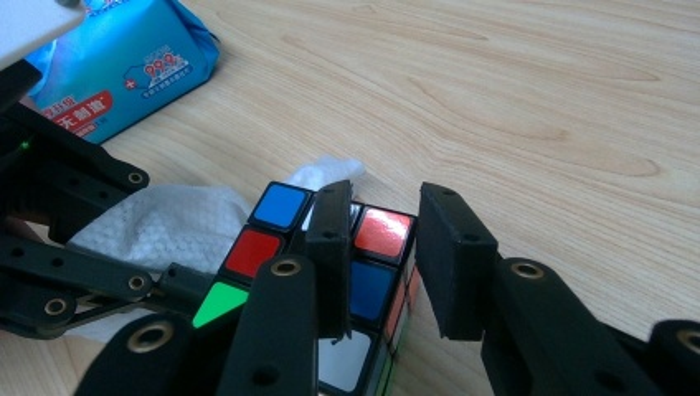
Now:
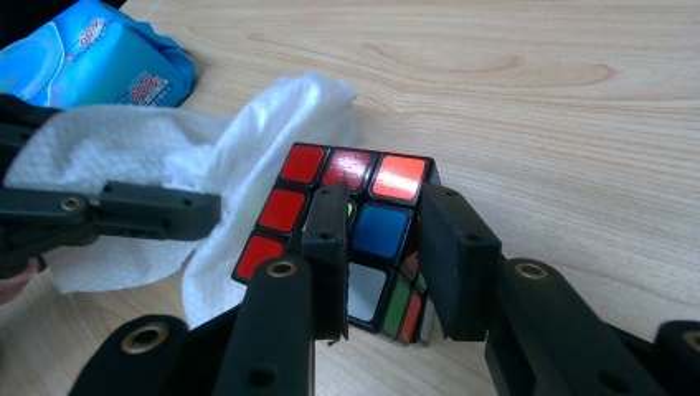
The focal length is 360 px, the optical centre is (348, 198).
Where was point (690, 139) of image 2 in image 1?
out of view
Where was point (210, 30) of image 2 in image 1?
[240, 20]
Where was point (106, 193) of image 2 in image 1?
moved
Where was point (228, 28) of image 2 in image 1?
[260, 24]
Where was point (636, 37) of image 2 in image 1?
[684, 141]
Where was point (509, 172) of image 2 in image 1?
[549, 248]
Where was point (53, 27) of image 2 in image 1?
out of view
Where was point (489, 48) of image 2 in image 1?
[537, 115]
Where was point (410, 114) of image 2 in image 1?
[450, 163]
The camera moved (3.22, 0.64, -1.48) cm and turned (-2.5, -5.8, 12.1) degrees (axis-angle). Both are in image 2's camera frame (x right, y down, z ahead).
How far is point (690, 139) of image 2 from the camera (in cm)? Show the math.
In image 1: out of view, so can't triangulate
Depth ≈ 13.8 cm
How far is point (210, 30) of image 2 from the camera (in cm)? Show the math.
In image 1: (240, 20)
Lens distortion: small
With the camera's turn undone = (240, 20) rotated by (2.5, 5.8, -12.1) degrees = (241, 29)
Shift in x = 241 − 210 = 31 px
Pixels from centre = 241 − 348 = -107 px
Depth = (focal length × move right − pixels from centre × move ahead) / shift = (360 × 3.22 − (-107) × (-1.48)) / 31 = (1159.2 − 158.36) / 31 = 1000.84 / 31 = 32.3 cm
